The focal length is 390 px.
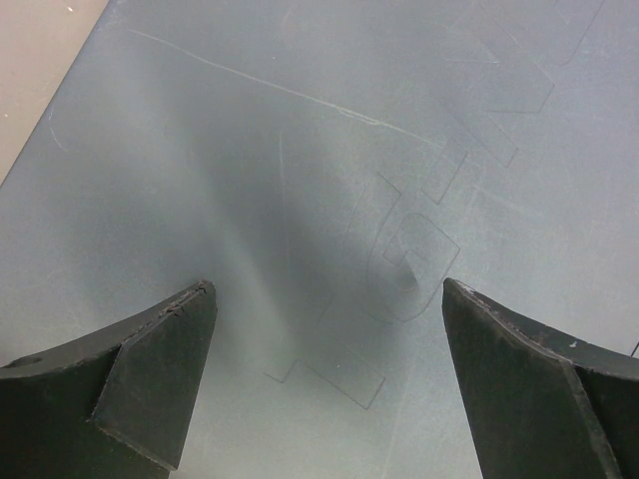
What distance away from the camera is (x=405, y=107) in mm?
158

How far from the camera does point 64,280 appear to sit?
0.474 ft

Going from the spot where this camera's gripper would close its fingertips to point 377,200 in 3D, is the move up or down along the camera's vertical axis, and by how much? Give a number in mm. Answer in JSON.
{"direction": "up", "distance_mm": 36}

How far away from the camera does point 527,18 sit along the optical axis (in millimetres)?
162

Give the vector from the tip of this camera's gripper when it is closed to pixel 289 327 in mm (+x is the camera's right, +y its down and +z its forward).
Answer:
(-15, 17, 9)

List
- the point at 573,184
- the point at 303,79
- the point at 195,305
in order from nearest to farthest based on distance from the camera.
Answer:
1. the point at 195,305
2. the point at 303,79
3. the point at 573,184

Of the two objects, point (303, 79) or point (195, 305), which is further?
point (303, 79)

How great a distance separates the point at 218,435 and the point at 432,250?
11.7 centimetres

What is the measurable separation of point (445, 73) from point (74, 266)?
0.539 ft

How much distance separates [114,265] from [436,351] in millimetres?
136

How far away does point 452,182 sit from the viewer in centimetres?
16.4

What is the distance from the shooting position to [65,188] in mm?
142

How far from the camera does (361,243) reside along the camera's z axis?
16.0 cm

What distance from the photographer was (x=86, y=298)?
0.480 ft

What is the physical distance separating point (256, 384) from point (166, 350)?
62 mm

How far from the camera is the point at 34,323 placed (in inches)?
5.68

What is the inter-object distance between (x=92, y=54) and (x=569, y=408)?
6.89 inches

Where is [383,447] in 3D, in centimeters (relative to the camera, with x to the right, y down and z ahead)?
(2.6, 9.1, 16.9)

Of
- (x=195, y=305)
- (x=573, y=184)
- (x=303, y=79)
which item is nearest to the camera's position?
(x=195, y=305)

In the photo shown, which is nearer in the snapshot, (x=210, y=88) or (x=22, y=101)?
(x=210, y=88)

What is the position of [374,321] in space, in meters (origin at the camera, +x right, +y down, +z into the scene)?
(0.021, 0.034, 0.164)

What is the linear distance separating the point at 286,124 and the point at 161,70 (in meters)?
0.049

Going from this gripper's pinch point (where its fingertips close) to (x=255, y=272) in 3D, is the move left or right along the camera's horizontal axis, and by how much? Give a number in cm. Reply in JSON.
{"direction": "left", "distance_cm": 2.8}

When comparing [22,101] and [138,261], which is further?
[22,101]

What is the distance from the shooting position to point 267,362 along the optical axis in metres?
0.159

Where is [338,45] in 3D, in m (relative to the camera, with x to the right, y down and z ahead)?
(0.006, -0.076, 0.152)

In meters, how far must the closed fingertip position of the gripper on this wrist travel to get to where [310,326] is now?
0.021
